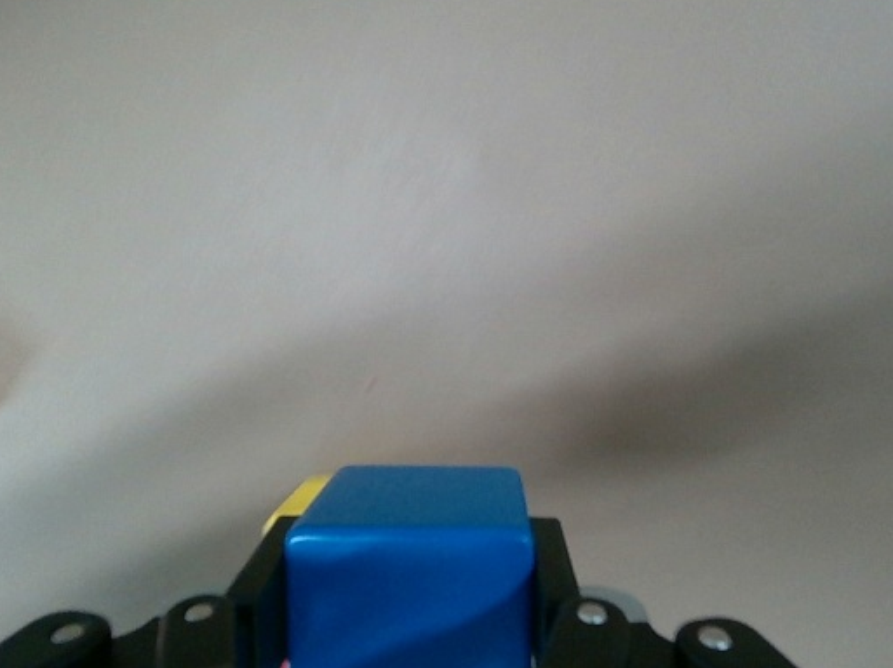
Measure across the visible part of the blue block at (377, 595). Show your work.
Actual size ≈ 4.8 cm
Edge pixels: (286, 595), (531, 595)
Size in the image = 531 - 286 = 245 px
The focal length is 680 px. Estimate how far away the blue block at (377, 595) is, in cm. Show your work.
Depth = focal length · actual size / size in the image = 680 · 4.8 / 245 = 13.3 cm
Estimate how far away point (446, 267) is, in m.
0.325
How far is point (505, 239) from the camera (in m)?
0.318
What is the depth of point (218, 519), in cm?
36.6
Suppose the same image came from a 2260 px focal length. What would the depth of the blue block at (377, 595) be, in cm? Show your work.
Depth = focal length · actual size / size in the image = 2260 · 4.8 / 245 = 44.3 cm
